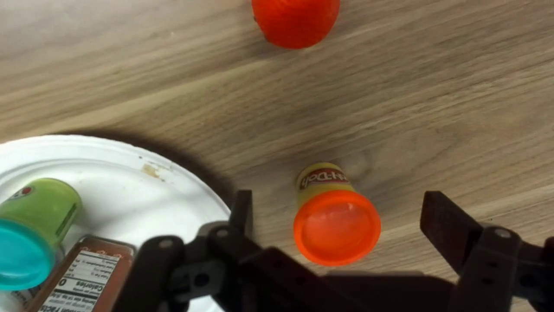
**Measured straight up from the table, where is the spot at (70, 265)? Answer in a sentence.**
Relative to the table, the height of the spot at (70, 265) is 3.1 cm.

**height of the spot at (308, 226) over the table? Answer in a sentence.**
Relative to the table, the height of the spot at (308, 226) is 5.1 cm.

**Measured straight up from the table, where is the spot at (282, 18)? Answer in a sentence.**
Measured up from the table, the spot at (282, 18) is at 3.7 cm.

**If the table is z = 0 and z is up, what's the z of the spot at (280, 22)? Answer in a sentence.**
The spot at (280, 22) is 3.6 cm above the table.

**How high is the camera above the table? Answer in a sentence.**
The lens's height over the table is 19.8 cm.

